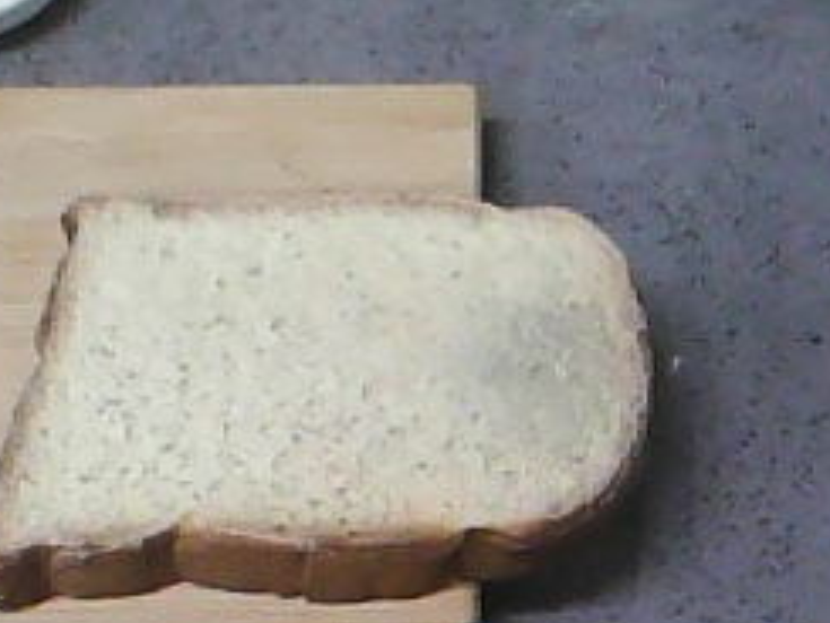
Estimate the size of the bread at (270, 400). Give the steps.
Physical span ~ 13.6 cm
Edges: (19, 405), (645, 394)
Apparent span = sqrt((645 - 19)**2 + (405 - 394)**2) = 626 px
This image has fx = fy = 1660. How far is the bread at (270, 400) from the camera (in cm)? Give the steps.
Depth = focal length * physical span / apparent span = 1660 * 13.6 / 626 = 36.1 cm
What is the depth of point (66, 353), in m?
0.37
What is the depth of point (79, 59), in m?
0.50
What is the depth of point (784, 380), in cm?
40.1
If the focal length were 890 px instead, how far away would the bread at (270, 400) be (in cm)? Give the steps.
Depth = focal length * physical span / apparent span = 890 * 13.6 / 626 = 19.3 cm
